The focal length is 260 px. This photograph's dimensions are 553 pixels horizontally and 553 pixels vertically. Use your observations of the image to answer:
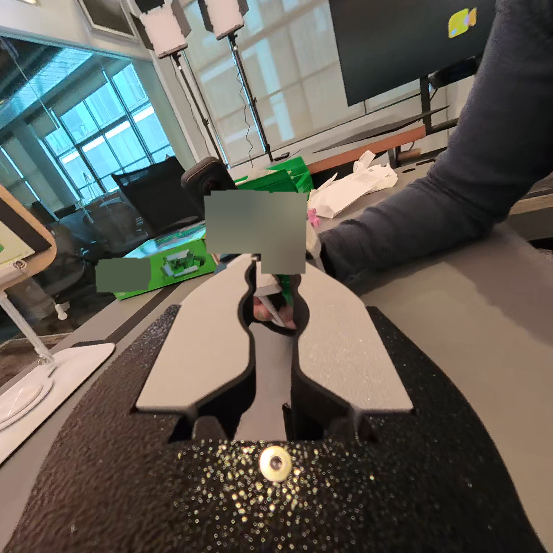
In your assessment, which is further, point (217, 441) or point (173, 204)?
point (173, 204)

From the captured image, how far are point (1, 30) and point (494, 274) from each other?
3798 mm

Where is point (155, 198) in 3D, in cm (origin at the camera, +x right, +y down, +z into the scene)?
(-66.0, -41.8, 142.8)

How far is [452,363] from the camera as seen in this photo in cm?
20.6

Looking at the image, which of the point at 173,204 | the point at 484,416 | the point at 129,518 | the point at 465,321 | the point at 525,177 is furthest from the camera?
the point at 173,204

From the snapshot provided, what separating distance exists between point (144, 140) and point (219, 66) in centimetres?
180.7

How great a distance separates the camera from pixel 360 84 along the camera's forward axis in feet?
7.937

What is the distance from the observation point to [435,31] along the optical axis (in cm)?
210.6

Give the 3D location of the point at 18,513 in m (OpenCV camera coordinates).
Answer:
(-0.217, 0.199, 0.215)

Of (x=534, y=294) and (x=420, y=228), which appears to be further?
(x=420, y=228)

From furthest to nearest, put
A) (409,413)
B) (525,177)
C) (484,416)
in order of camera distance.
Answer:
(525,177) > (484,416) > (409,413)

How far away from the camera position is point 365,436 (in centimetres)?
6.2

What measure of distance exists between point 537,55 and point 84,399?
0.358 meters

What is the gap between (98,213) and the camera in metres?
3.473

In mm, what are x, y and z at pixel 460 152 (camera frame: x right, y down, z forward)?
(195, -132, 289)

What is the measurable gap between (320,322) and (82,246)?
13.283ft

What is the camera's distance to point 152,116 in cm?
438.7

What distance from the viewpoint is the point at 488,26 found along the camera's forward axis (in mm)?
2024

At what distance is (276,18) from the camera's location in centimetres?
346.3

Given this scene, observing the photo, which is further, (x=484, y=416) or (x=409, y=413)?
(x=484, y=416)

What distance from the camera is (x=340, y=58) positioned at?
7.711 ft

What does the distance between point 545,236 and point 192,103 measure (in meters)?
4.761

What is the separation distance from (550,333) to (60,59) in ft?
17.086
